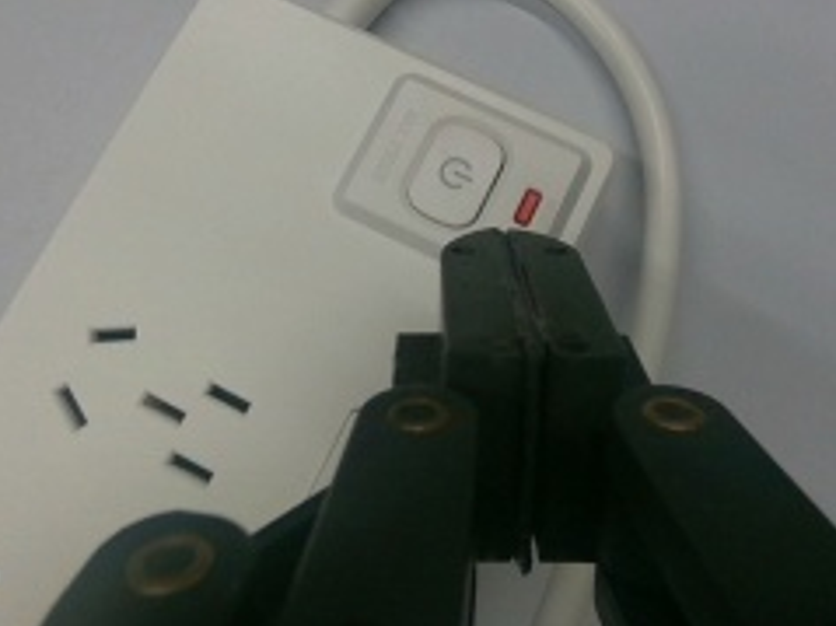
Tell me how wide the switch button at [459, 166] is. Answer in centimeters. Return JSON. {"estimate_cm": 1.3}
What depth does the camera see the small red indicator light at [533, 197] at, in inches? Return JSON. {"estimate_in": 5.2}
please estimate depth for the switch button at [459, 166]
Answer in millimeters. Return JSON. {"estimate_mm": 134}
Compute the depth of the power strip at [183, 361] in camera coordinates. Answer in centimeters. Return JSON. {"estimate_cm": 13.0}
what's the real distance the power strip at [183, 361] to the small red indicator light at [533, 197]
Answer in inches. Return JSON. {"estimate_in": 2.6}
